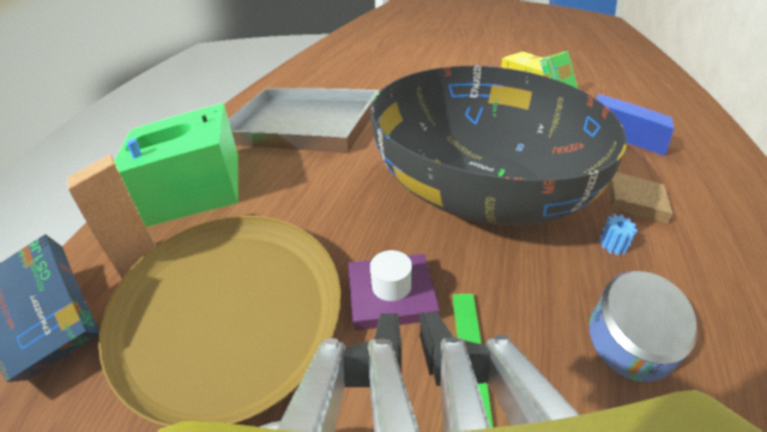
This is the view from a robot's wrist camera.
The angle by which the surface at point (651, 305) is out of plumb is 90 deg.
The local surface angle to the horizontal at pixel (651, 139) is 90 deg.
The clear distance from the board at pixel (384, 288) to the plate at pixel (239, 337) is 0.009 m.
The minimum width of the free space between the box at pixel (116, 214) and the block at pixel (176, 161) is 0.032 m.
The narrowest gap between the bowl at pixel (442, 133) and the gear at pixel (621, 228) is 0.026 m.
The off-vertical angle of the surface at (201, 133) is 90 deg.
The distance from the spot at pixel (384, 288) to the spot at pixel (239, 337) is 0.116 m.
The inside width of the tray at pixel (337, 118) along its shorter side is 0.144 m.
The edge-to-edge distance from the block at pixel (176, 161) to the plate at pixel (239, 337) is 0.046 m.
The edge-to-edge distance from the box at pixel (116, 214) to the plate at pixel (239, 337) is 0.008 m.
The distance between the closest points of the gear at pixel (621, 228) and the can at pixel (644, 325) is 0.049 m.
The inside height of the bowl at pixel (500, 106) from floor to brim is 0.089 m.
